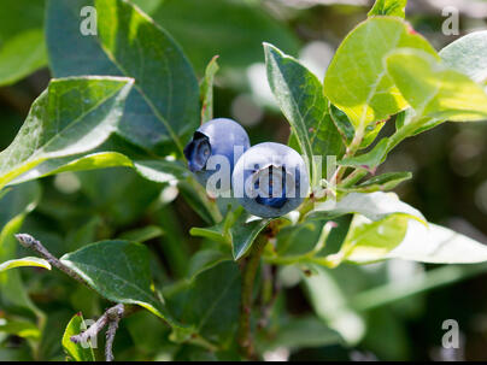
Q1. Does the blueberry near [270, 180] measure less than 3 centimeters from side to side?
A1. yes

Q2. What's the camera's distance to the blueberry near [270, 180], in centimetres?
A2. That's 15 centimeters.

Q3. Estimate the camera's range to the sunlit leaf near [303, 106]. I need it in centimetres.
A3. Close to 17 centimeters.

